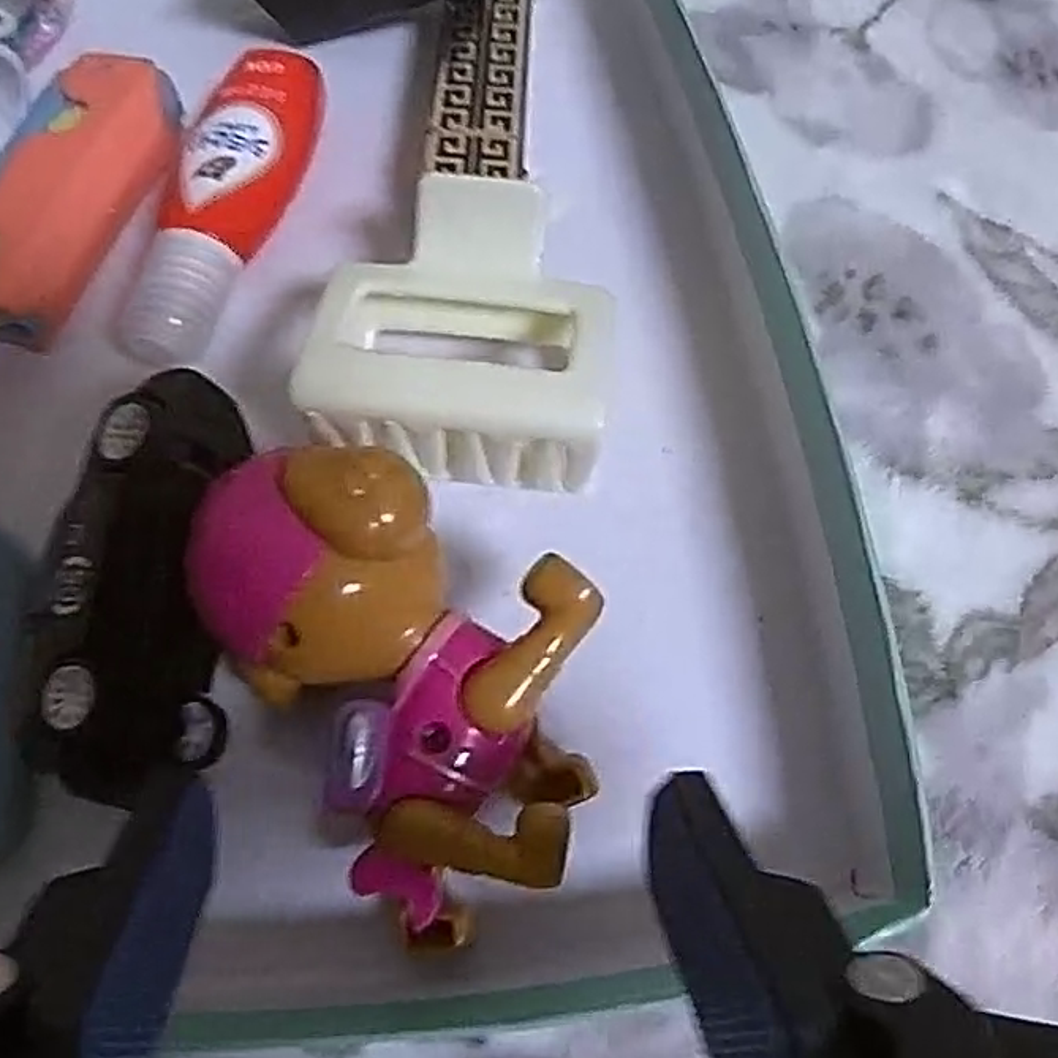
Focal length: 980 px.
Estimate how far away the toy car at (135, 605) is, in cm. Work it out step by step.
Physical span ≈ 7.2 cm
Edge pixels: (115, 806), (160, 374)
Apparent span = sqrt((160 - 115)^2 + (806 - 374)^2) = 434 px
Distance from the camera = focal length * physical span / apparent span = 980 * 7.2 / 434 = 16.3 cm
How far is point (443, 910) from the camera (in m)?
0.148
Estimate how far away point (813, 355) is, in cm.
15.2
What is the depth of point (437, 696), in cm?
14.1
